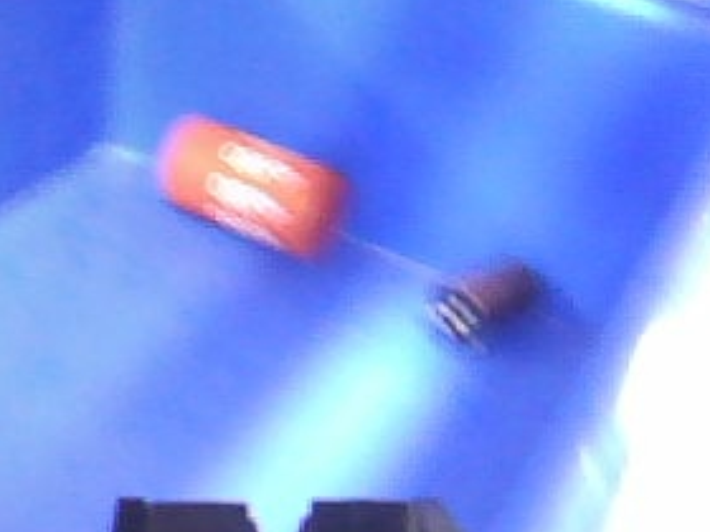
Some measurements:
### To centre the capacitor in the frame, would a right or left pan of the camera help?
right

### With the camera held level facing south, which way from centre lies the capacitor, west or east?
west

